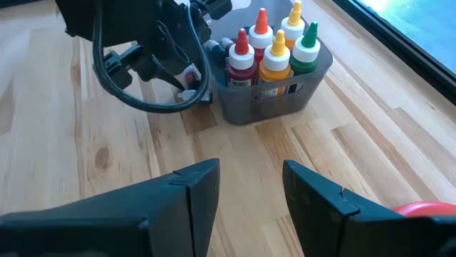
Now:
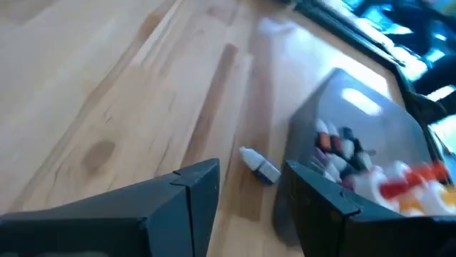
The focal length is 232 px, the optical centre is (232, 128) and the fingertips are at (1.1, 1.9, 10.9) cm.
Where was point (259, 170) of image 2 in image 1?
[201, 100]
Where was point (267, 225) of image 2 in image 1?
[224, 124]
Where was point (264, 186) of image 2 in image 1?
[209, 106]
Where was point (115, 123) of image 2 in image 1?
[99, 138]
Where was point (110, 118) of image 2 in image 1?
[94, 137]
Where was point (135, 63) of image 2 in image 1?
[84, 98]
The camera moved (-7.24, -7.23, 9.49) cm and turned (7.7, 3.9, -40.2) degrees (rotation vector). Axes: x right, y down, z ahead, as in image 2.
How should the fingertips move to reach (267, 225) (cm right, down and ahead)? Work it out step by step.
In image 1: (224, 124)
Lens distortion: small
Corrected for the turn = (224, 124) rotated by (-7.7, -3.9, 40.2) degrees = (203, 143)
Shift in y = 143 - 225 = -82 px
Pixels from centre = 143 - 128 = 15 px
Depth = (focal length * move down - pixels from centre * move ahead) / shift = (232 * (-7.23) - 15 * 9.49) / (-82) = (-1677.36 - 142.35) / (-82) = -1819.71 / (-82) = 22.2 cm
Right of the camera = (x - centre x) * depth / focal length = (267 - 232) * 22.2 / 232 = 3.3 cm
Down from the camera = (y - centre y) * depth / focal length = (225 - 128) * 22.2 / 232 = 9.3 cm
Offset = (right, down, depth) - fingertips = (3.3, 9.3, 22.2) - (1.1, 1.9, 10.9) = (2.2, 7.4, 11.3) cm
Would closing now pinch that exact spot? no
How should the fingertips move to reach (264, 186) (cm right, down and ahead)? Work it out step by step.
In image 1: (209, 106)
Lens distortion: small
Corrected for the turn = (209, 106) rotated by (-7.7, -3.9, 40.2) degrees = (204, 120)
Shift in y = 120 - 186 = -66 px
Pixels from centre = 120 - 128 = -8 px
Depth = (focal length * move down - pixels from centre * move ahead) / shift = (232 * (-7.23) - (-8) * 9.49) / (-66) = (-1677.36 - (-75.92)) / (-66) = -1601.44 / (-66) = 24.3 cm
Right of the camera = (x - centre x) * depth / focal length = (264 - 232) * 24.3 / 232 = 3.4 cm
Down from the camera = (y - centre y) * depth / focal length = (186 - 128) * 24.3 / 232 = 6.1 cm
Offset = (right, down, depth) - fingertips = (3.4, 6.1, 24.3) - (1.1, 1.9, 10.9) = (2.3, 4.2, 13.4) cm
Would closing now pinch that exact spot? no
